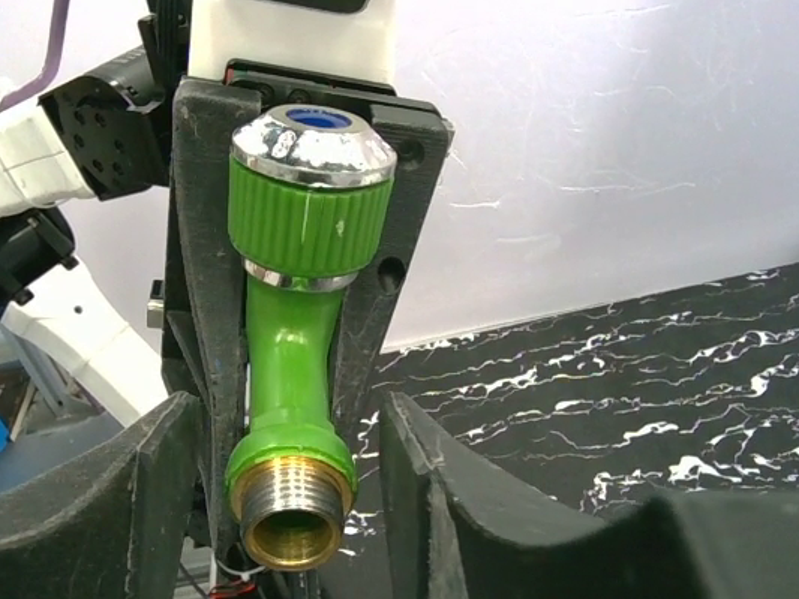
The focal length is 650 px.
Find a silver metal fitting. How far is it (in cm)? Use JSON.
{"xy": [311, 144], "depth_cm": 13.7}
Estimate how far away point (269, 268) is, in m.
0.150
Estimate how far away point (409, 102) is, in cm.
18.3
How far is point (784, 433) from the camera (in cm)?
59.7
